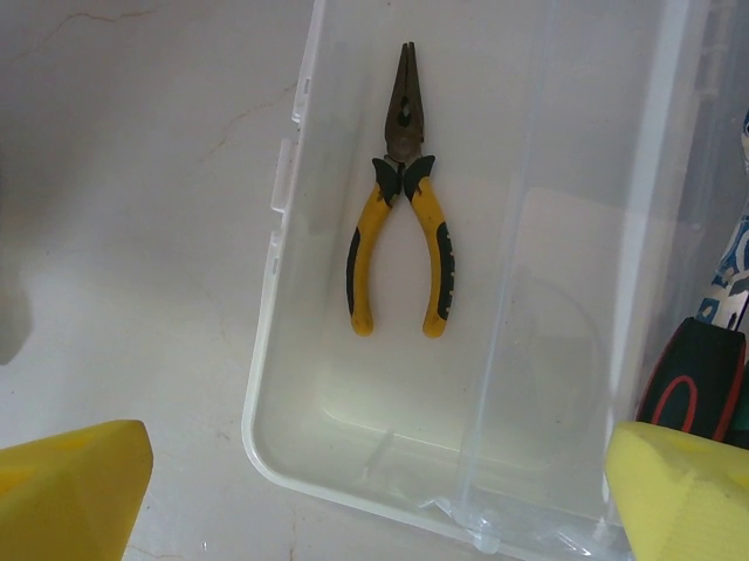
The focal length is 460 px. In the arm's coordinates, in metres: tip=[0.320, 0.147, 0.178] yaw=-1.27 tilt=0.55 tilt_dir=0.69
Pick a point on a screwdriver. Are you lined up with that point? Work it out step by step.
Screwdriver: pixel (698, 374)
Spot straight below the gripper: (443, 355)
Gap right in the picture ≈ 0.087 m
Gap up in the picture ≈ 0.008 m (measured parallel to the ground, though from here the point appears below the landing spot)
Picture right, in the arm's axes = (cos(yaw), sin(yaw)) = (cos(-1.27), sin(-1.27)) = (0.296, -0.955)
Picture up, in the arm's axes = (-sin(yaw), cos(yaw)) = (0.955, 0.296)
Move = gap right × picture right + gap up × picture up = 0.087 × (0.296, -0.955) + 0.008 × (0.955, 0.296) = (0.033, -0.081) m
New position = tip + move = (0.320, 0.147) + (0.033, -0.081) = (0.353, 0.066) m
Distance to move = √(0.033² + (-0.081)²) = 0.087 m
Lined up (within 0.02 m)? 0.087 ≥ 0.02, so no
